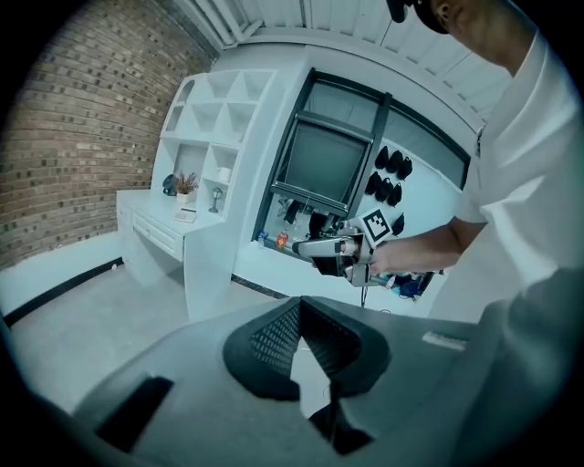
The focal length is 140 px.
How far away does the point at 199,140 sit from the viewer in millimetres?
814

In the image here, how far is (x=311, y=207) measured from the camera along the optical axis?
1.570 m

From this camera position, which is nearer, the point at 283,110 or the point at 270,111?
the point at 270,111

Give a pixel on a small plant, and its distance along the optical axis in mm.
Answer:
(185, 181), 872 mm

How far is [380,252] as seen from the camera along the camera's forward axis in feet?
0.865

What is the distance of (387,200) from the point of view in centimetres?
140.3

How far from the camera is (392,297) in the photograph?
4.610ft

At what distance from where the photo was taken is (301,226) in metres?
1.644

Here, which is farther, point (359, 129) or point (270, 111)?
point (359, 129)

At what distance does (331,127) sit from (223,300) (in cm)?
207.1

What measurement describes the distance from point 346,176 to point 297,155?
0.594 m

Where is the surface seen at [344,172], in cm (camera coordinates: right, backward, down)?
(54.7, -143.6, -66.7)

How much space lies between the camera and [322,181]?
58.54 inches

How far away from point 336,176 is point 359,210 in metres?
0.463

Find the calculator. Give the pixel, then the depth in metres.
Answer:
[187,214], 0.719 metres

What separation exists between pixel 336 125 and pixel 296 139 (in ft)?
1.519

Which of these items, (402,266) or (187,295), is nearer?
(402,266)

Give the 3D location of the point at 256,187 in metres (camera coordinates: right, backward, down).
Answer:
(-0.359, -1.203, -0.408)

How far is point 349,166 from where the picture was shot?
1.408 meters
